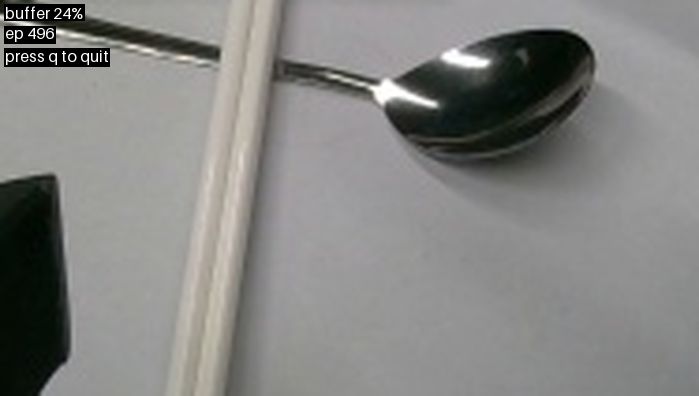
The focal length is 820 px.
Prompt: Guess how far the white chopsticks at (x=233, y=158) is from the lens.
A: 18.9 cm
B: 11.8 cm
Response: A

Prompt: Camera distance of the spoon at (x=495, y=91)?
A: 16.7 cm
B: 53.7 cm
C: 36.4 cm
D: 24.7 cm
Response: A

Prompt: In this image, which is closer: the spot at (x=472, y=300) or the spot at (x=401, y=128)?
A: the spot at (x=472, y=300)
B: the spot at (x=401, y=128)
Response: A

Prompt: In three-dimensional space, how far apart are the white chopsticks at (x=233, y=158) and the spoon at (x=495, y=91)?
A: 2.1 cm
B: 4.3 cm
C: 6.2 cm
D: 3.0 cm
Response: C

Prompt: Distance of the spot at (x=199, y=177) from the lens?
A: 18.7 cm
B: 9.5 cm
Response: A

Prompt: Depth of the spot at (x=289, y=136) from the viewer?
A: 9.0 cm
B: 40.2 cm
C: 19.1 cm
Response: C

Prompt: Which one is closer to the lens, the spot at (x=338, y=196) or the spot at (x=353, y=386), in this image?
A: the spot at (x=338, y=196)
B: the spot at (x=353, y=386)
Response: B

